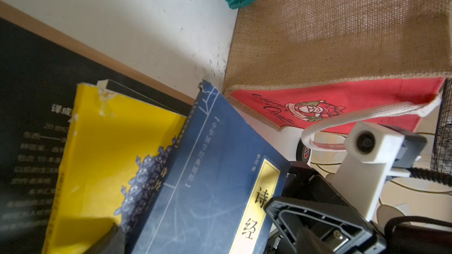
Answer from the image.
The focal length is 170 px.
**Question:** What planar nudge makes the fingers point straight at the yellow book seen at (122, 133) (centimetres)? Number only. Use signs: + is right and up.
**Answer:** (-4, +5)

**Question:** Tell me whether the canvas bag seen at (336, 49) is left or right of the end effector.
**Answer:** right

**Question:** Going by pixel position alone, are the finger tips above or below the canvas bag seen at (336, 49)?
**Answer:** below

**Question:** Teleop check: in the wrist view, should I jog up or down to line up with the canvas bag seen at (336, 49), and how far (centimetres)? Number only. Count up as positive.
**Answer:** +8

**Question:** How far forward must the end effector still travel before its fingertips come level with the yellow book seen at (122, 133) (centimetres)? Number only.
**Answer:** 2

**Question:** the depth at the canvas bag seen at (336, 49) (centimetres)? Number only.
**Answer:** 22

